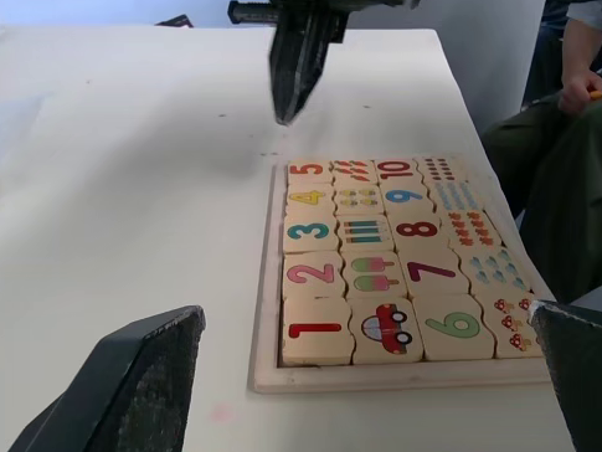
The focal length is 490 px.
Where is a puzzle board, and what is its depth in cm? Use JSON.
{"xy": [401, 284], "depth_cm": 22.1}
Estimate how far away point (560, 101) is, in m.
1.019
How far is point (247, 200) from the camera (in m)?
0.299
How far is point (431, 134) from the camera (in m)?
0.382
